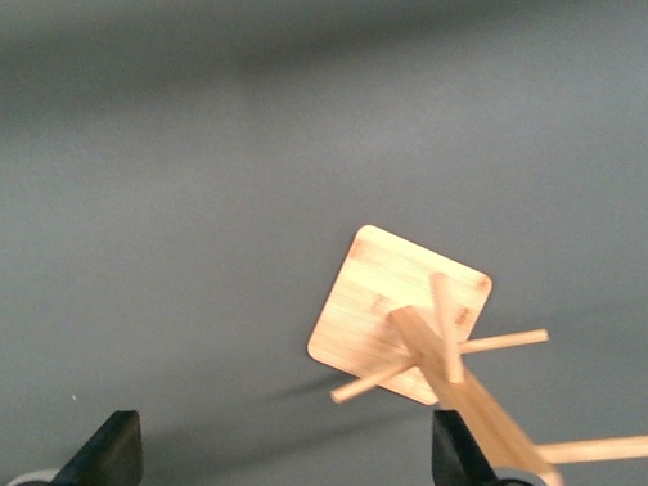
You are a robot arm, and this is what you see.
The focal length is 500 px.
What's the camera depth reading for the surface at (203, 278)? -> 55.6 centimeters
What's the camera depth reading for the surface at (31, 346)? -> 55.3 centimeters
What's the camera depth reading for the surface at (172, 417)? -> 56.6 centimeters
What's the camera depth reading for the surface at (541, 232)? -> 57.0 centimeters
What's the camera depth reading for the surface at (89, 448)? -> 12.5 centimeters
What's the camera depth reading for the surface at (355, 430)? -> 57.7 centimeters
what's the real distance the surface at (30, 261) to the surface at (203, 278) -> 19.6 centimeters
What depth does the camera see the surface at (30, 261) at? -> 54.6 centimeters
